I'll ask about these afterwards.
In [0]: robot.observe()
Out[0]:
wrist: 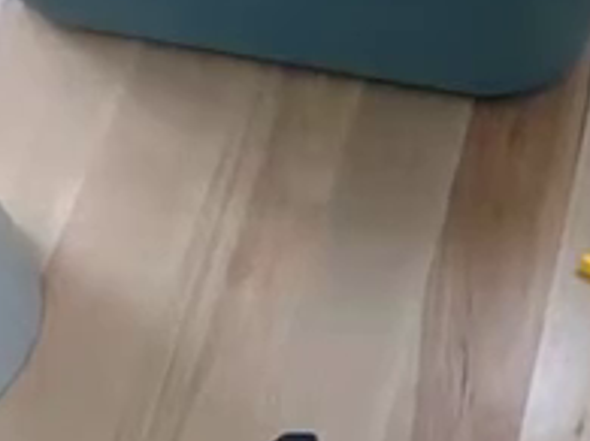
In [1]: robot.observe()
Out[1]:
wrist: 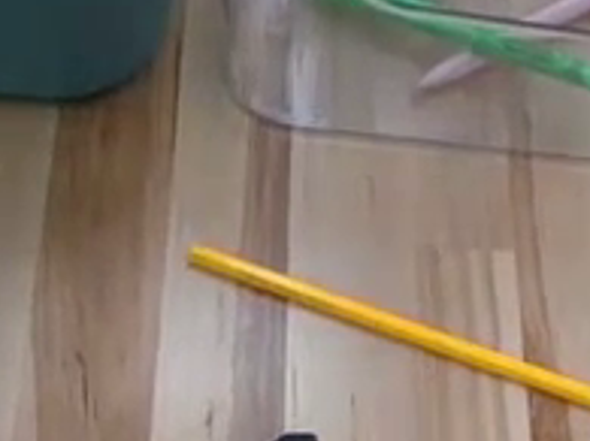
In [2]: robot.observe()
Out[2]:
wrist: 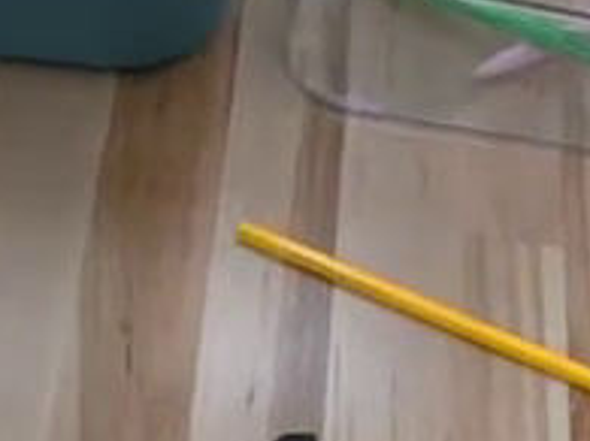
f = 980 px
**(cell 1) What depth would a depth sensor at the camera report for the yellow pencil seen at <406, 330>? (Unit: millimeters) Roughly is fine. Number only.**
351

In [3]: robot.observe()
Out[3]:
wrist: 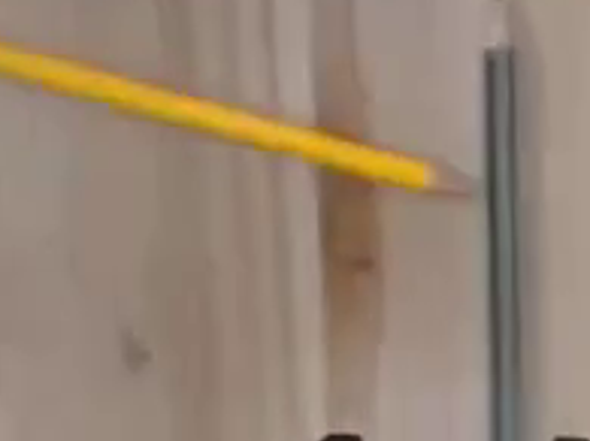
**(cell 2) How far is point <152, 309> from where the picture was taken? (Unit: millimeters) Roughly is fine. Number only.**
342

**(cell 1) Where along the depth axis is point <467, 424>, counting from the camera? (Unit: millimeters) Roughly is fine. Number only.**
341

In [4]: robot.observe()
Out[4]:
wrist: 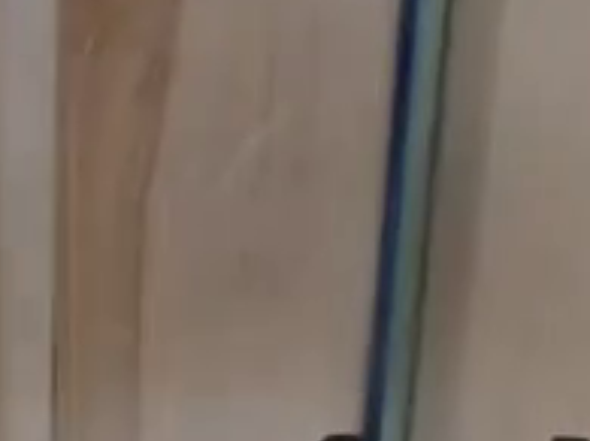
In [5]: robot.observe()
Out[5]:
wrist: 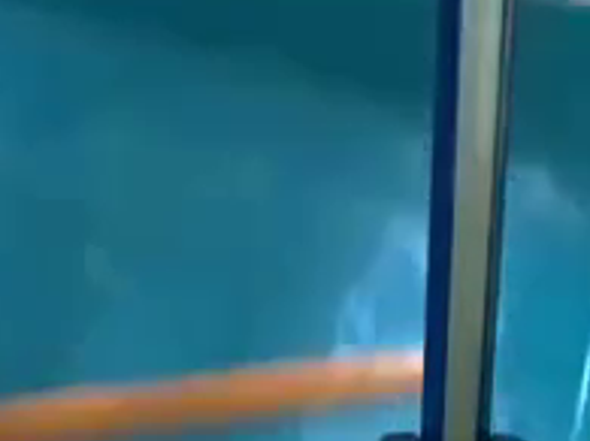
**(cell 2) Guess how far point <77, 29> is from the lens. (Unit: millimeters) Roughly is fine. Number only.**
353

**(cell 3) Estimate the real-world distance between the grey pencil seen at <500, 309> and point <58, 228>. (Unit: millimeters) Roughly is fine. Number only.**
119

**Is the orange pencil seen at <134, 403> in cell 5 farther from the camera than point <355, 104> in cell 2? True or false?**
False.

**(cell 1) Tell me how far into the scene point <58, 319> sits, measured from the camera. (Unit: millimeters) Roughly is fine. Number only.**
343

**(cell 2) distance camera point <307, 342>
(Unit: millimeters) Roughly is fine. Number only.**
343

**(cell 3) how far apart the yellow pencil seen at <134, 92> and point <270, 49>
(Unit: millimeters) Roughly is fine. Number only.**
36

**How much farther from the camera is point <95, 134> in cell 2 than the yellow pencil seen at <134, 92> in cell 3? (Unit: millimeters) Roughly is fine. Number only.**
116

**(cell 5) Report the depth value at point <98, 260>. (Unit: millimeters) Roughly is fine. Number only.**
289

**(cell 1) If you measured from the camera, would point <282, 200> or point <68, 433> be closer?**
point <68, 433>

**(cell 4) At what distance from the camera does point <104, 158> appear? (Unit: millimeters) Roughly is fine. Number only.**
139

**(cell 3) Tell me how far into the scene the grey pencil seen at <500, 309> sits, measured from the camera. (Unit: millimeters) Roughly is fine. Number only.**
261

